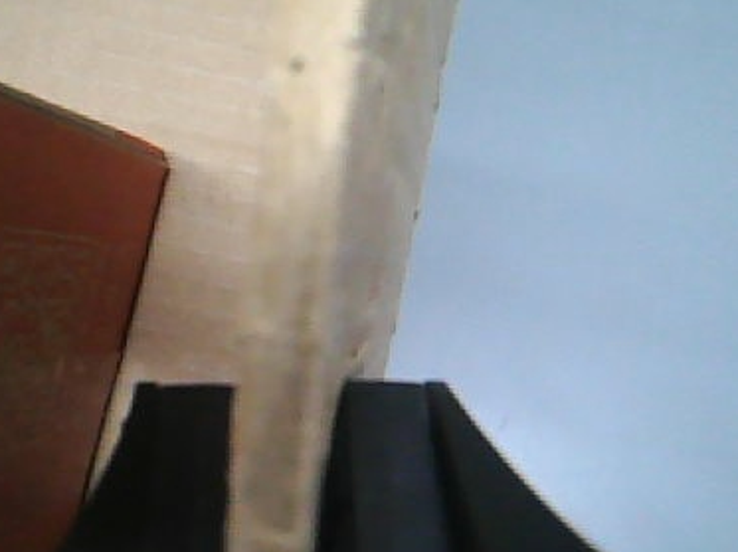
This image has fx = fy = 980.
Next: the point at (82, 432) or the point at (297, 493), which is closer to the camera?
point at (297, 493)
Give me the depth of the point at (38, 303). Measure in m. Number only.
0.216
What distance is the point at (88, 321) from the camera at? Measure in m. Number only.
0.241
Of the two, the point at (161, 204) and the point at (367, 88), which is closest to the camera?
point at (367, 88)
